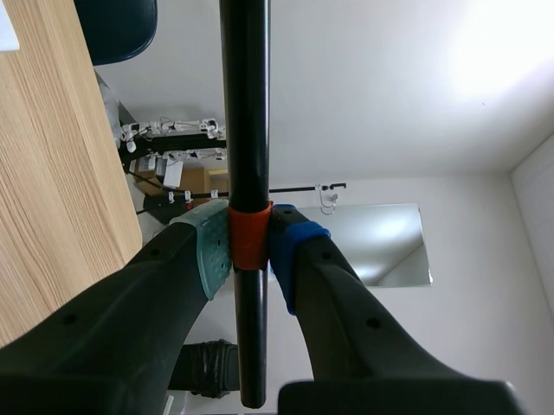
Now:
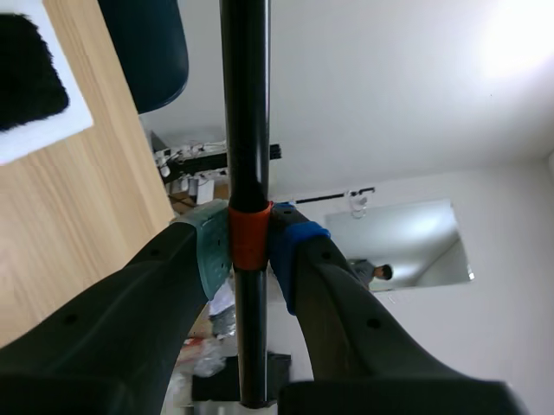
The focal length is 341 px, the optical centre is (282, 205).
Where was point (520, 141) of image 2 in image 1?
[489, 153]
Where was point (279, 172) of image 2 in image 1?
hidden
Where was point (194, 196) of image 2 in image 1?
[161, 176]
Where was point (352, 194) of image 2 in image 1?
[323, 188]
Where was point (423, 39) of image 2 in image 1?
[408, 38]
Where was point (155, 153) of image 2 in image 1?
[121, 127]
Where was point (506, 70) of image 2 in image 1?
[483, 80]
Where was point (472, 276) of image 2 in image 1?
[431, 279]
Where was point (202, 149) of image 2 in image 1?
[172, 127]
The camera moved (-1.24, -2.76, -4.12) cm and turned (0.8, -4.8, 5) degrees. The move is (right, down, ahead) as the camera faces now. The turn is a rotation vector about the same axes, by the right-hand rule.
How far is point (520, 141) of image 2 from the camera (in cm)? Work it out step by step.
Same point in image 1: (489, 153)
Lens distortion: small
Without the rotation = (489, 153) rotated by (-0.8, 4.8, -5) degrees = (524, 135)
Disparity in y = 135 − 141 = -6 px, too small to triangulate
Depth by eye ≈ 212.7 cm
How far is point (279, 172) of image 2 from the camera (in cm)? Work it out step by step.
Same point in image 1: hidden, so can't triangulate
Depth by eye ≈ 223.3 cm
